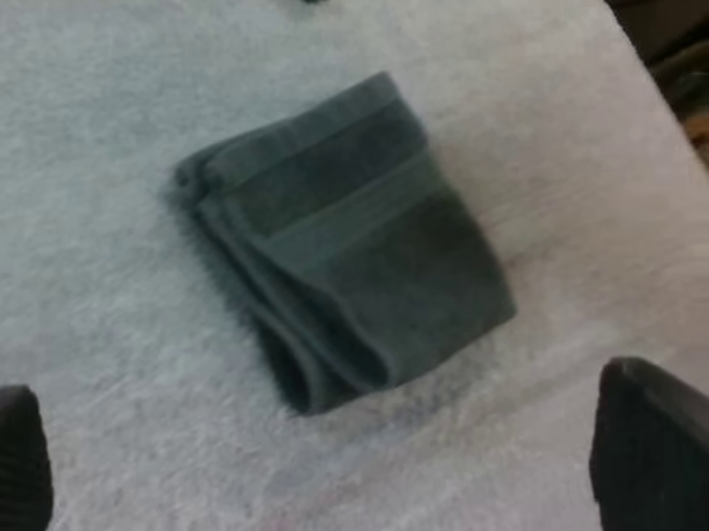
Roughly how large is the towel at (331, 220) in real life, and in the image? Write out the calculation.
Real size ≈ 14.3 cm
Edge pixels: (279, 124), (416, 376)
Size in pixels = √((416 - 279)² + (376 - 124)²) = 287 px
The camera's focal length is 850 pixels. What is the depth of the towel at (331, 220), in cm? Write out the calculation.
Distance from the camera = focal length · real size / size in pixels = 850 · 14.3 / 287 = 42.4 cm
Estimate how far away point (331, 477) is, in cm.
37.2
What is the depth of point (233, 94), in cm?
45.4
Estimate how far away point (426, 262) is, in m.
0.439
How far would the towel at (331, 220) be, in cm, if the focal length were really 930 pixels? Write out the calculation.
Distance from the camera = focal length · real size / size in pixels = 930 · 14.3 / 287 = 46.3 cm
